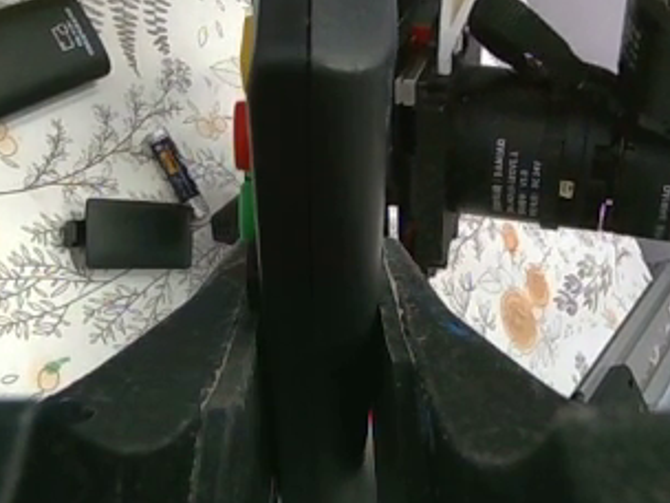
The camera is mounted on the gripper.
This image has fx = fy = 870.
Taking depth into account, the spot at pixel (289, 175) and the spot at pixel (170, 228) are 28.3 cm apart.
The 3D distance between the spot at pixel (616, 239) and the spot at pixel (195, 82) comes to 43.1 cm.
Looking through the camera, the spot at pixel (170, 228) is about 35.5 cm away.
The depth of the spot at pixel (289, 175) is 7.9 cm.
